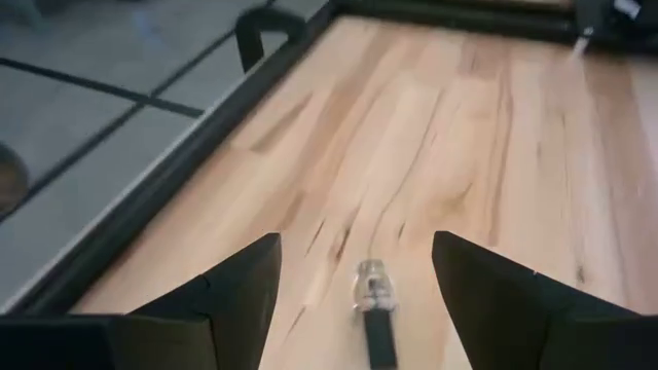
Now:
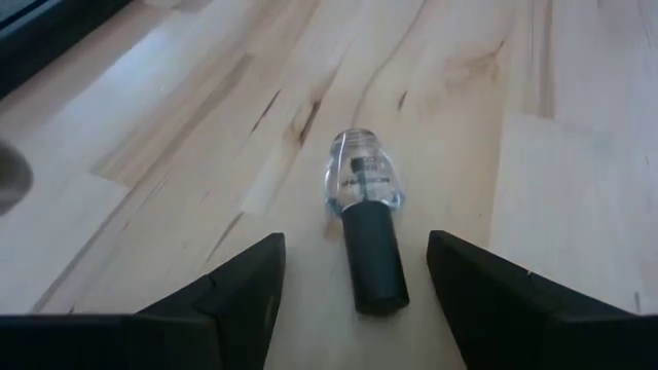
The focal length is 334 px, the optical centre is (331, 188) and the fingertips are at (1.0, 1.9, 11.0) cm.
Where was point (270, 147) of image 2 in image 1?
[320, 262]
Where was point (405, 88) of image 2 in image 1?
[403, 222]
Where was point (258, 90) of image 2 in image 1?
[310, 220]
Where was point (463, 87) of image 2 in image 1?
[440, 222]
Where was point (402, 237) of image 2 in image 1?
[397, 329]
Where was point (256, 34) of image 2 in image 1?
[306, 175]
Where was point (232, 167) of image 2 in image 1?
[297, 275]
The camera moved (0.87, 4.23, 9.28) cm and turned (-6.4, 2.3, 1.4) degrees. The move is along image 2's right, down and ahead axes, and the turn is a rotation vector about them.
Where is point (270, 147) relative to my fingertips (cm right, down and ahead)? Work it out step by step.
Match in image 1: (320, 262)
Lens distortion: small
With the camera's turn undone = (320, 262) rotated by (6.4, -2.3, -1.4) degrees = (308, 224)
Shift in y = 224 - 147 = 77 px
Pixels from centre = 224 - 188 = 36 px
Depth = (focal length * move down - pixels from centre * move ahead) / shift = (334 * 4.23 - 36 * 9.28) / 77 = (1412.82 - 334.08) / 77 = 1078.74 / 77 = 14.0 cm
Right of the camera = (x - centre x) * depth / focal length = (270 - 331) * 14.0 / 334 = -2.6 cm
Down from the camera = (y - centre y) * depth / focal length = (147 - 188) * 14.0 / 334 = -1.7 cm
From the fingertips = (right, down, depth) - fingertips = (-2.6, -1.7, 14.0) - (1.0, 1.9, 11.0) = (-3.6, -3.6, 3.0) cm
Between the fingers? no
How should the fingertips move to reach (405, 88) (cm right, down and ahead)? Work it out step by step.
Match in image 1: (403, 222)
Lens distortion: small
With the camera's turn undone = (403, 222) rotated by (6.4, -2.3, -1.4) degrees = (389, 183)
Shift in y = 183 - 88 = 95 px
Pixels from centre = 183 - 188 = -5 px
Depth = (focal length * move down - pixels from centre * move ahead) / shift = (334 * 4.23 - (-5) * 9.28) / 95 = (1412.82 - (-46.4)) / 95 = 1459.22 / 95 = 15.4 cm
Right of the camera = (x - centre x) * depth / focal length = (405 - 331) * 15.4 / 334 = 3.4 cm
Down from the camera = (y - centre y) * depth / focal length = (88 - 188) * 15.4 / 334 = -4.6 cm
From the fingertips = (right, down, depth) - fingertips = (3.4, -4.6, 15.4) - (1.0, 1.9, 11.0) = (2.4, -6.5, 4.4) cm
Between the fingers? no
